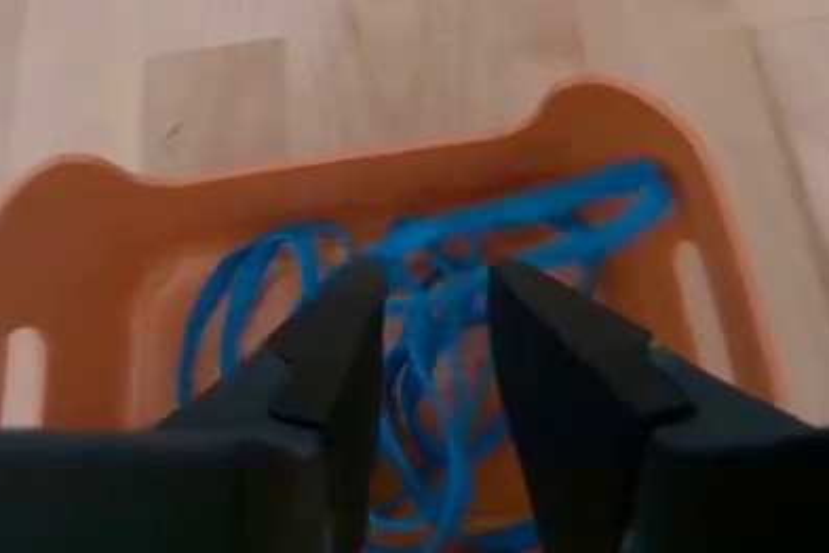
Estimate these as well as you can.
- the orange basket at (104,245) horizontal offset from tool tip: Left 3.1 inches
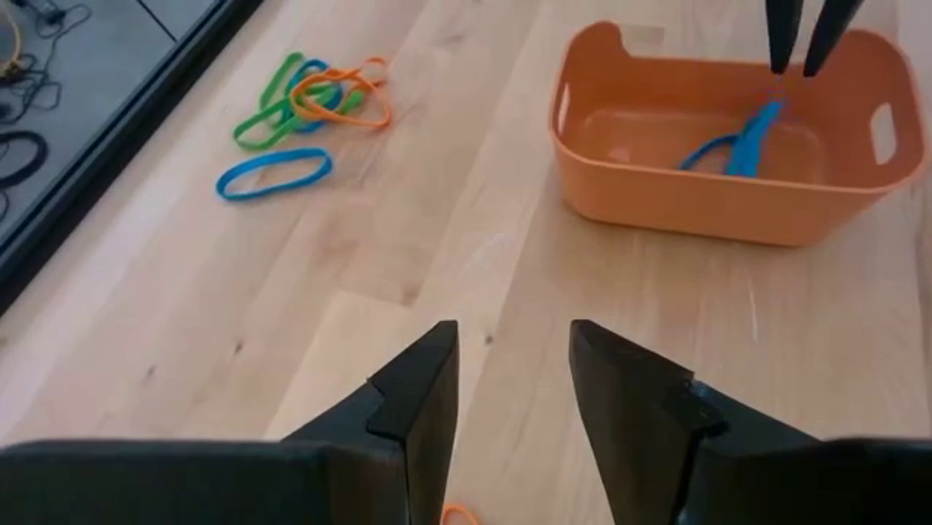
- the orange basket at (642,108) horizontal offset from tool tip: Right 3.7 inches
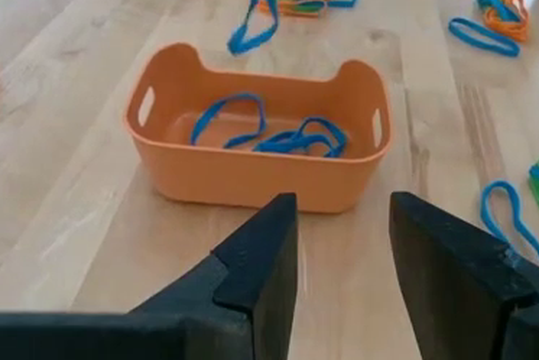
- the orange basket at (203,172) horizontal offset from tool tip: Left 2.5 inches
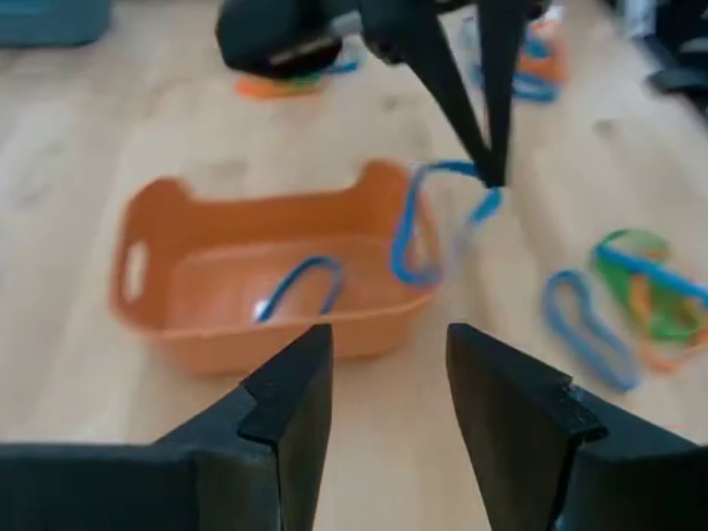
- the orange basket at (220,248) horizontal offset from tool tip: Left 3.5 inches
